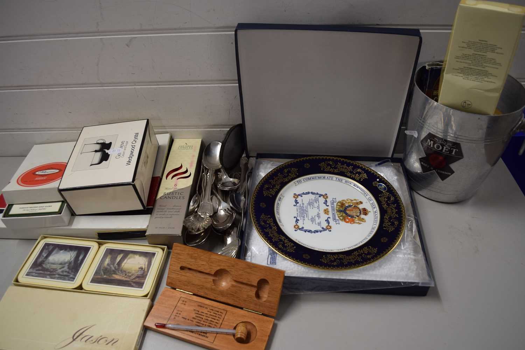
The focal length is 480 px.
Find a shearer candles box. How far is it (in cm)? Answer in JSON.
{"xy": [175, 192], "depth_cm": 83.4}
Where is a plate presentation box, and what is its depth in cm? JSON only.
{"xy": [327, 111], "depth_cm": 85.3}
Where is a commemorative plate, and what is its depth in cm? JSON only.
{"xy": [328, 213], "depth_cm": 81.0}
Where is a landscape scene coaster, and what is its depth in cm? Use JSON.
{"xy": [58, 262], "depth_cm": 78.5}
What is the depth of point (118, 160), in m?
0.80
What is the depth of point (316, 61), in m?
0.79
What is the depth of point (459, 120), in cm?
72.3
